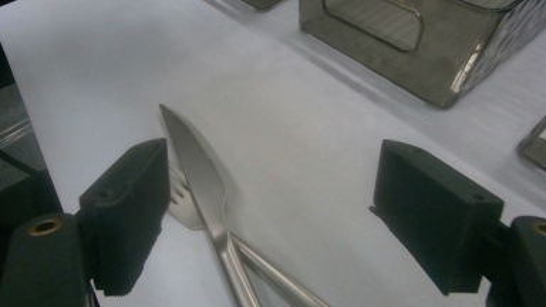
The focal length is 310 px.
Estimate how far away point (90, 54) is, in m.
0.314
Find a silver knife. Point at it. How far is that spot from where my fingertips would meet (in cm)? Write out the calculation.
Where the fingertips would meet: pixel (268, 154), depth ~ 11.2 cm
Silver knife: pixel (205, 182), depth ~ 19.4 cm
Forward = object depth - fingertip depth = 19.4 - 11.2 = 8.2 cm
Right of the fingertips ~ -3.3 cm
Down from the fingertips ~ 2.2 cm
Distance = sqrt(forward**2 + right**2 + down**2) = sqrt(8.2**2 + (-3.3)**2 + 2.2**2) = 9.1 cm
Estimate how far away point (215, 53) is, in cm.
29.0
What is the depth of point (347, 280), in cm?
16.0
